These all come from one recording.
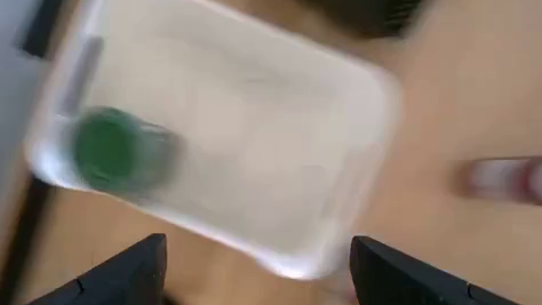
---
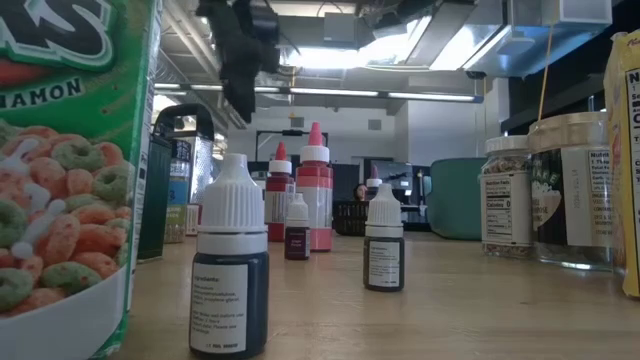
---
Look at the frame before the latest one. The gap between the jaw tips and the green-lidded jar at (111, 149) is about 113 mm.
